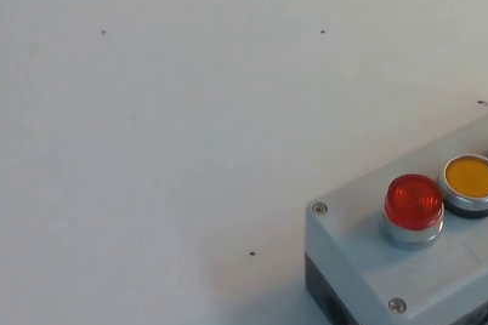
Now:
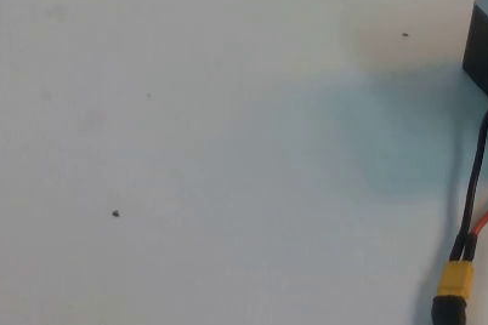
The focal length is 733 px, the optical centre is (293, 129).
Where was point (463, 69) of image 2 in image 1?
[306, 290]
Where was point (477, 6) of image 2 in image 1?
[307, 254]
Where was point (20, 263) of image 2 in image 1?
out of view
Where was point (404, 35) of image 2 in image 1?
[251, 254]
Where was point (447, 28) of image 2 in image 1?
[289, 235]
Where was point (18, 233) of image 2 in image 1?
out of view
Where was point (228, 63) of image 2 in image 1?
[89, 323]
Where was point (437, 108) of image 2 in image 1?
out of view
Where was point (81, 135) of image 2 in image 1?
out of view
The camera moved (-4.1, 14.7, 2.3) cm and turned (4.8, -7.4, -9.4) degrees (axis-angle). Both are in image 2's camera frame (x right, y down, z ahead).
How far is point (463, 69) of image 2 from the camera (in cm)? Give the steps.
Match in image 1: (306, 290)
Lens distortion: small
Corrected for the turn = (306, 290) rotated by (-4.8, 7.4, 9.4) degrees = (370, 365)
Disparity in y = 365 - 69 = 296 px
Pixels from centre = 365 - 129 = 236 px
Depth = (focal length * move down - pixels from centre * move ahead) / disparity = (733 * 14.7 - 236 * 2.3) / 296 = (10775.1 - 542.8) / 296 = 10232.3 / 296 = 34.6 cm
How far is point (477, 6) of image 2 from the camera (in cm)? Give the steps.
Match in image 1: (307, 254)
Lens distortion: small
Corrected for the turn = (307, 254) rotated by (-4.8, 7.4, 9.4) degrees = (377, 328)
Disparity in y = 328 - 6 = 322 px
Pixels from centre = 328 - 129 = 199 px
Depth = (focal length * move down - pixels from centre * move ahead) / disparity = (733 * 14.7 - 199 * 2.3) / 322 = (10775.1 - 457.7) / 322 = 10317.4 / 322 = 32.0 cm
